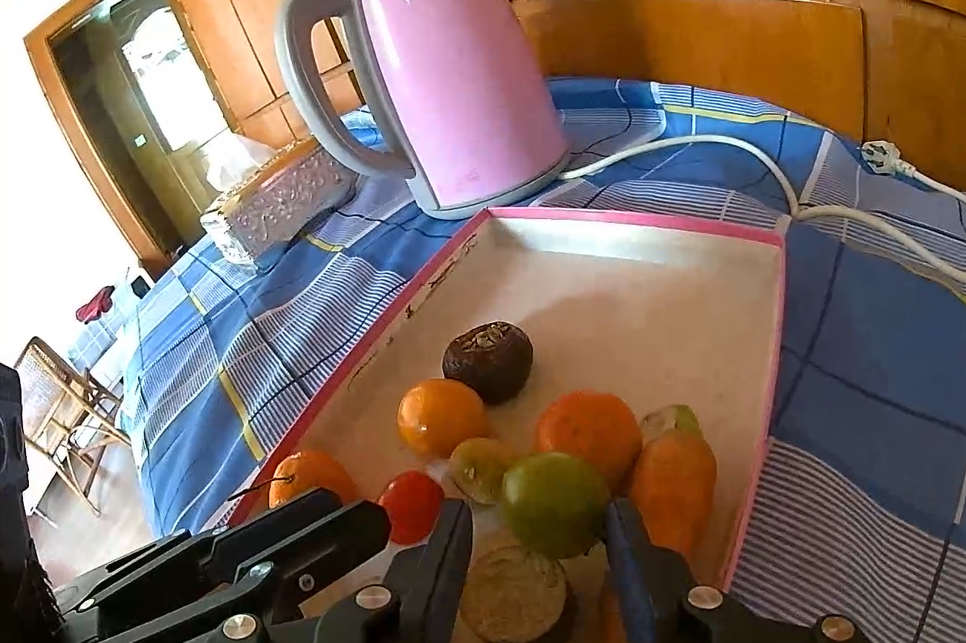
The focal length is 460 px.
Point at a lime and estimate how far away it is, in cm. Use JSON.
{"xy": [553, 498], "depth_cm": 12.3}
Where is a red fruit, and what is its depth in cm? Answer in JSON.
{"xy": [413, 498], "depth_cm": 16.0}
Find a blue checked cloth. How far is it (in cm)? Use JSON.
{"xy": [909, 498], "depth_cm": 13.6}
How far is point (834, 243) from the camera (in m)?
0.208
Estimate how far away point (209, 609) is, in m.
0.079
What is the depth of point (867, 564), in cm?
12.7
